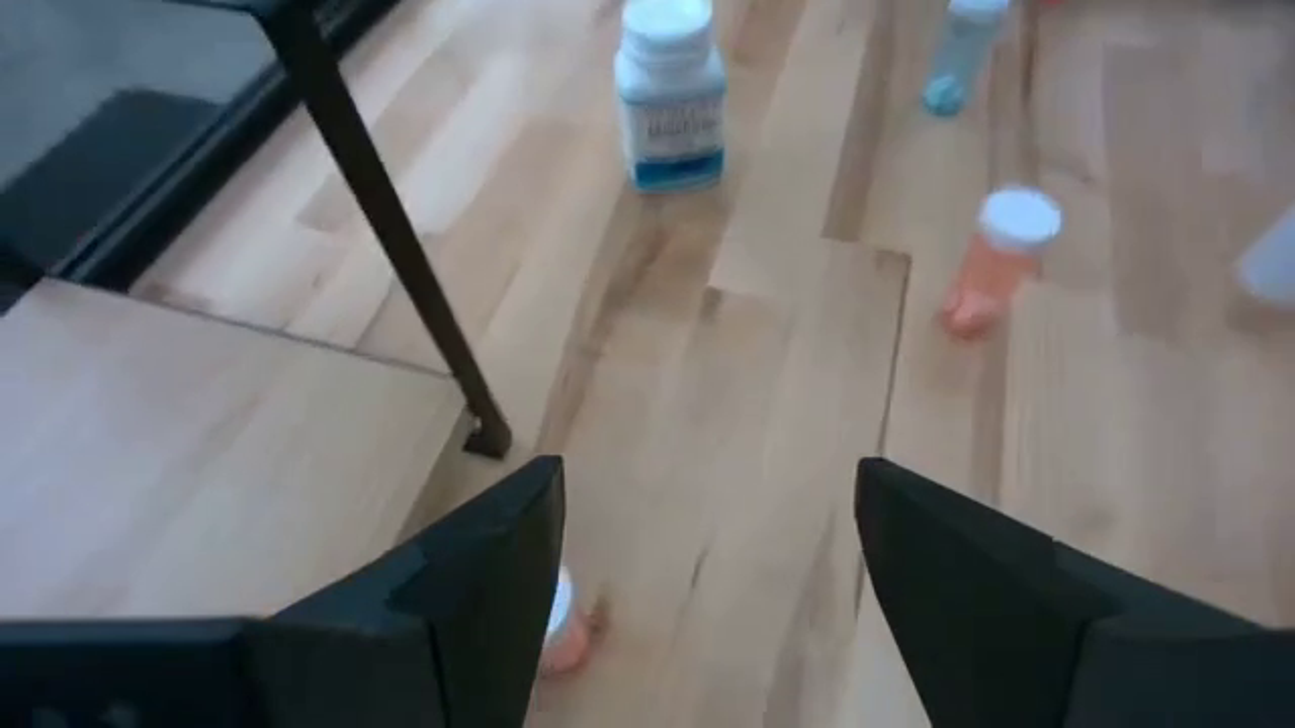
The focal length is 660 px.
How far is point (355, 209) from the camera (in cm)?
33.4
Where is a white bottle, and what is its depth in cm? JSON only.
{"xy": [668, 92], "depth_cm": 28.3}
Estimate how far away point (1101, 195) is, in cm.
31.4
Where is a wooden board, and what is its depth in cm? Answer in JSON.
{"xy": [183, 437], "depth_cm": 21.6}
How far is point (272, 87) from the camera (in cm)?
36.8
